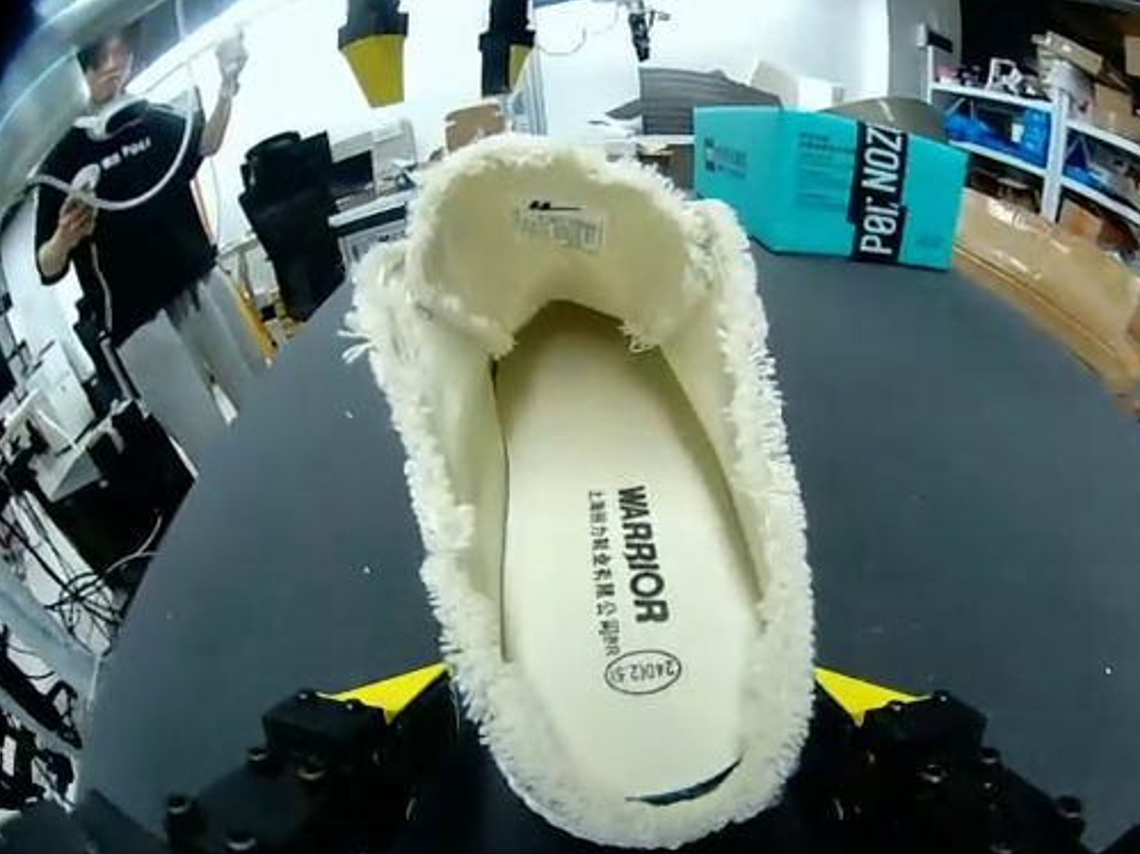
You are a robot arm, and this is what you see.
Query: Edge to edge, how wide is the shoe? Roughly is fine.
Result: 8 cm.
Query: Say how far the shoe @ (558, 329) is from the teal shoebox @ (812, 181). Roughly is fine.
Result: 35 cm.
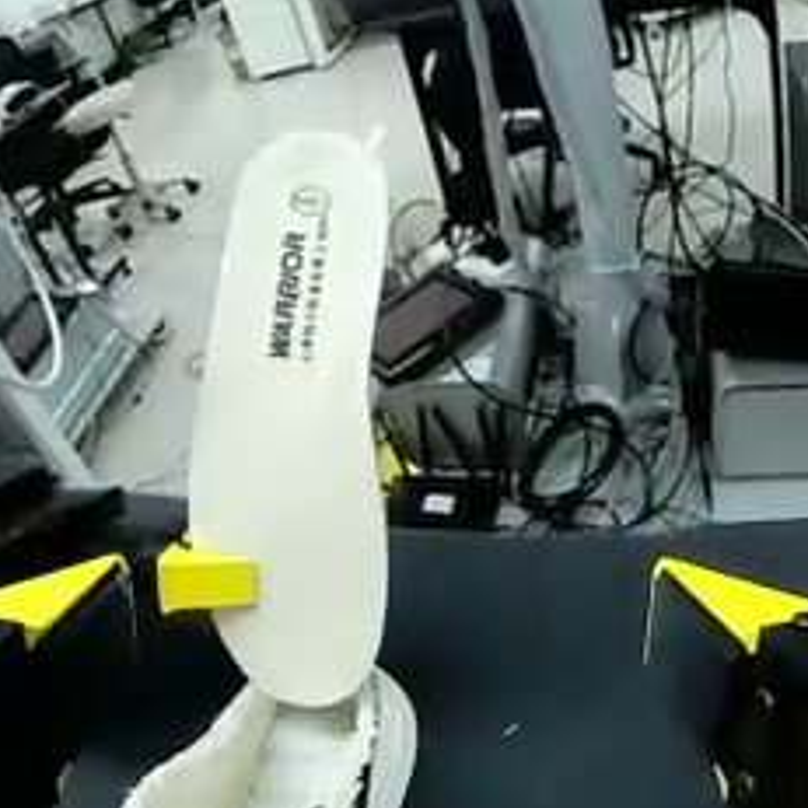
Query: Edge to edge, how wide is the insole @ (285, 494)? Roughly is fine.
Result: 7 cm.
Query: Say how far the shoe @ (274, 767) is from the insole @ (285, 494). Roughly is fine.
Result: 14 cm.
